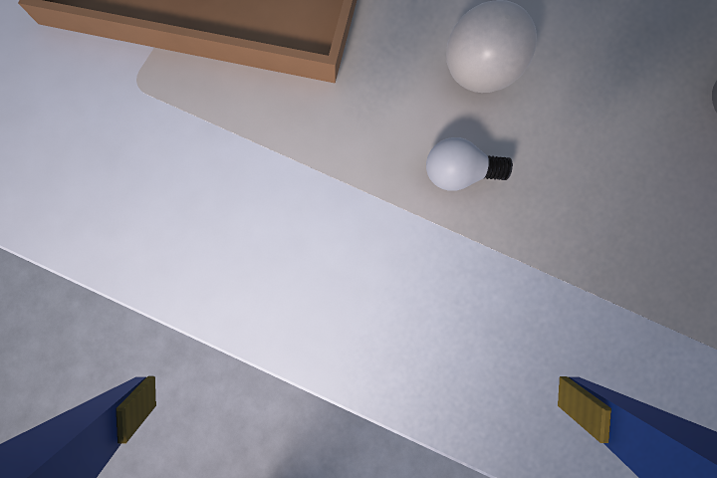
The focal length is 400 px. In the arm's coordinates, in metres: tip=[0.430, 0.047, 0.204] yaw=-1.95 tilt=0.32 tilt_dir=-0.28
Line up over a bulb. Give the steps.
Bulb: at (463, 164)
Spot straight below the gripper: (342, 350)
Error right in the picture ≈ 0.082 m
Error up in the picture ≈ 0.125 m
Picture right, in the arm's axes = (cos(yaw), sin(yaw)) = (cos(-1.95), sin(-1.95)) = (-0.370, -0.929)
Picture up, in the arm's axes = (-sin(yaw), cos(yaw)) = (0.929, -0.370)
Move = error right × picture right + error up × picture up = 0.082 × (-0.370, -0.929) + 0.125 × (0.929, -0.370) = (0.086, -0.122) m
New position = tip + move = (0.430, 0.047) + (0.086, -0.122) = (0.516, -0.075) m
Distance to move = √(0.086² + (-0.122)²) = 0.149 m
Already lined up (within 0.02 m)? 0.149 ≥ 0.02, so no
